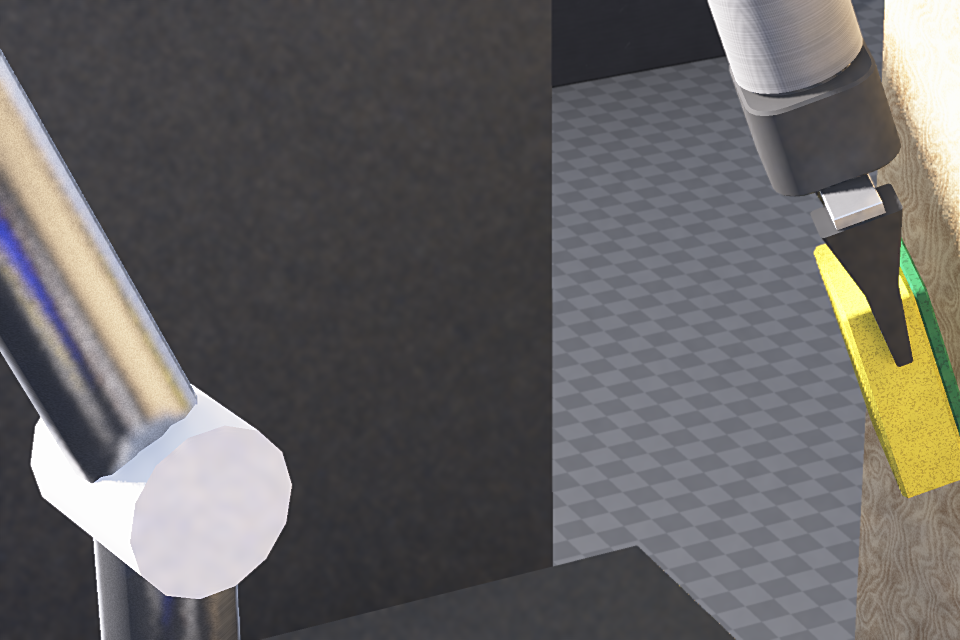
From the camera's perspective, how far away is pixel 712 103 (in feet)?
12.860

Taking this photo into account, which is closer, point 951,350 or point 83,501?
point 83,501

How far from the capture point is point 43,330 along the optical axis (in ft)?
3.379

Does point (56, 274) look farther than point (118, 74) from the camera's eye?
No

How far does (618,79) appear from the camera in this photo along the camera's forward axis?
4.004 m

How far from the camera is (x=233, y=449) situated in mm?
1078

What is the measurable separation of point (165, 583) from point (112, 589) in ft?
0.122

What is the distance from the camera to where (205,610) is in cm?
111.1

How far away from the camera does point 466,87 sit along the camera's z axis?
56.34 inches

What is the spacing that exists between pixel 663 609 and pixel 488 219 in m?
0.218

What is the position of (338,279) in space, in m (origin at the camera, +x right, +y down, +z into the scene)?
(-0.069, -0.020, 1.442)

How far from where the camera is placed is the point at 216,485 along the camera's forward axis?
1.079 meters

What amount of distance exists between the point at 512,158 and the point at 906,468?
26.4 centimetres

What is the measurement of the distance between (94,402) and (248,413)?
39.9 centimetres

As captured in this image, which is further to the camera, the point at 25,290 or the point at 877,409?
the point at 877,409

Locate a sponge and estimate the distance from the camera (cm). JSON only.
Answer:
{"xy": [905, 392], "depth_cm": 130.2}

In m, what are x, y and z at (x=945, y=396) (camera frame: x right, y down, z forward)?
(0.204, 0.034, 1.307)

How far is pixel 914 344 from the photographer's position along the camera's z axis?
1.290 meters
